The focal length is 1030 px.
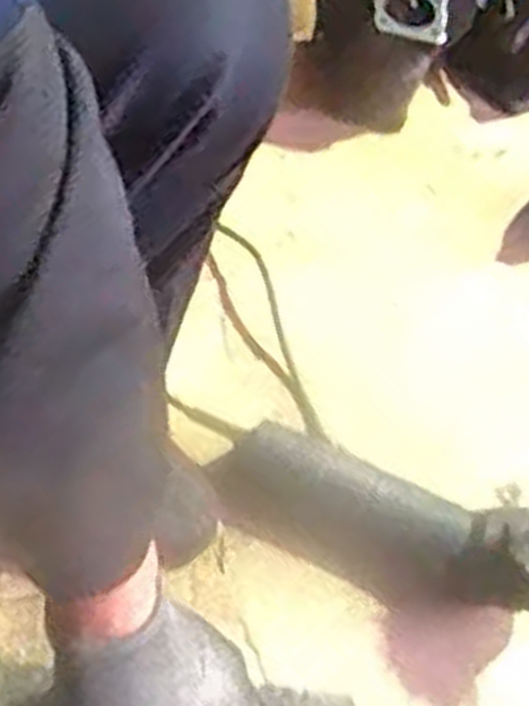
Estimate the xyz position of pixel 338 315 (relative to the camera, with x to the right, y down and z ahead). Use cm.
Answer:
(6.8, -3.4, 98.2)

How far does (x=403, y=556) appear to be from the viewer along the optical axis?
2.635 ft

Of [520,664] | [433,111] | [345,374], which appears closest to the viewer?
[520,664]

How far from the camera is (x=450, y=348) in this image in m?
0.974

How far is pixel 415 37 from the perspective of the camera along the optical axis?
3.255 ft

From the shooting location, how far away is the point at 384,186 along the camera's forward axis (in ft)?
3.488

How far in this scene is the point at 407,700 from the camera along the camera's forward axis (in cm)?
75.8

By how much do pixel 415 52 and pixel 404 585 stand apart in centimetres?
50.8

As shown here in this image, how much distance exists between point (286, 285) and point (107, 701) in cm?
60.9

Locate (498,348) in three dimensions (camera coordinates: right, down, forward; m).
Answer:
(0.211, -0.003, 0.973)

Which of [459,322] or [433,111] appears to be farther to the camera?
[433,111]

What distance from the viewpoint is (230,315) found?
0.907m

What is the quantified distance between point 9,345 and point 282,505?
0.499 meters

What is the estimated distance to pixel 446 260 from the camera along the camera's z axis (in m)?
1.017

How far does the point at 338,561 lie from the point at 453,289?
32.2 cm

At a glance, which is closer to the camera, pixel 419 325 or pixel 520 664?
pixel 520 664

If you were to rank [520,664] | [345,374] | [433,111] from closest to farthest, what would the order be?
[520,664] < [345,374] < [433,111]

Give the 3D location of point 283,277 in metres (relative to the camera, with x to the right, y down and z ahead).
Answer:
(0.017, -0.071, 0.986)

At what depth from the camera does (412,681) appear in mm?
764

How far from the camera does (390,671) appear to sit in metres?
0.767

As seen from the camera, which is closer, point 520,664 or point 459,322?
point 520,664

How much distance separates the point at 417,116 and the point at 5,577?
675mm

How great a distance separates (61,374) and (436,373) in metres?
0.649
